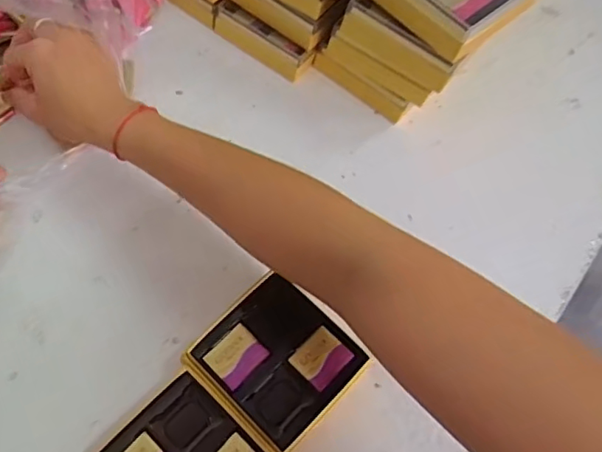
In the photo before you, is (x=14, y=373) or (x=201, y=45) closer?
(x=14, y=373)

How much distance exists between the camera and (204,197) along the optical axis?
0.394 meters

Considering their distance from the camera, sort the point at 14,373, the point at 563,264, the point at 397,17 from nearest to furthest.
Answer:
the point at 14,373 → the point at 397,17 → the point at 563,264

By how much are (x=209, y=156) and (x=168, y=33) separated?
22.6 cm

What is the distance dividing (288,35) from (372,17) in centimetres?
8.8

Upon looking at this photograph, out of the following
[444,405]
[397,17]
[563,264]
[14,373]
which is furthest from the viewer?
[563,264]

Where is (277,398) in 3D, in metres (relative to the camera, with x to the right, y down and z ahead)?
(-0.019, 0.119, 0.404)

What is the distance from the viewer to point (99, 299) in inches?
17.08

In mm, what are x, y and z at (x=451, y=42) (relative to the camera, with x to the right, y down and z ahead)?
(105, -134, 447)

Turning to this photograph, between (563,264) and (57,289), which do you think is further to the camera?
(563,264)

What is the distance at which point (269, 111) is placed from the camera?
0.539 m

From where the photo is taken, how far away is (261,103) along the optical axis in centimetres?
54.3

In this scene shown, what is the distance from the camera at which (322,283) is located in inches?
14.32

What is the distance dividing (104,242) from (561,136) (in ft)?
1.420

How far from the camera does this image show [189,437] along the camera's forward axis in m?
0.384

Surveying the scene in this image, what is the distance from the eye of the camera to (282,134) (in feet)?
1.745

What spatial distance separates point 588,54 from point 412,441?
1.441ft

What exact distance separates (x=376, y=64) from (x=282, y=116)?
9.3 centimetres

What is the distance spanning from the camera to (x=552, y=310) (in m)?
0.497

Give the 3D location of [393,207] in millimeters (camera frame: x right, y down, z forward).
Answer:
(75, -16, 524)

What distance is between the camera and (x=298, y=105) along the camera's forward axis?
0.548 meters

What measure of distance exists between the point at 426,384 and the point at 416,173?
10.23 inches
